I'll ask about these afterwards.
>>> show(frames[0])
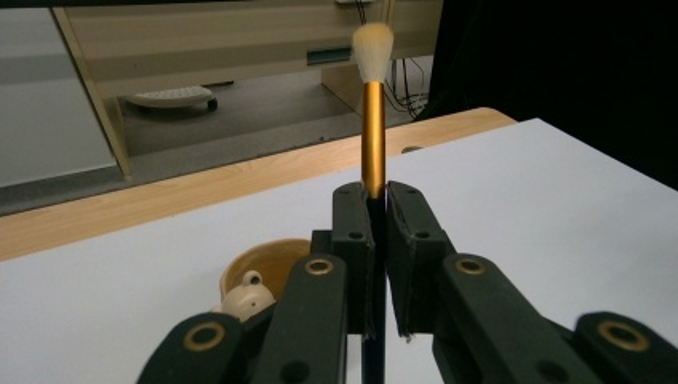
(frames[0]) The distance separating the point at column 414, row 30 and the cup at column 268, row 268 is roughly 1.648m.
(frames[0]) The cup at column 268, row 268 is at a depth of 0.244m.
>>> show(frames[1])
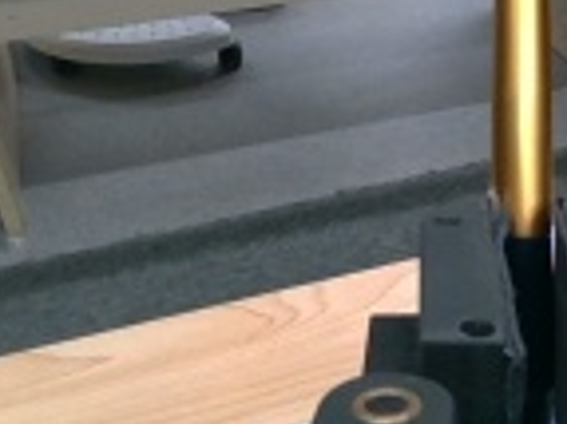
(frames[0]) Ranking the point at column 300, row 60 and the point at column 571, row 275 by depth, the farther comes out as the point at column 300, row 60.
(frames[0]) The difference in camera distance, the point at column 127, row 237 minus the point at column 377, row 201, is 0.246m.
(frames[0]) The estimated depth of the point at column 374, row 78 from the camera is 0.093m.
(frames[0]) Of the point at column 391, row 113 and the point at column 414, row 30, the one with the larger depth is the point at column 391, row 113.
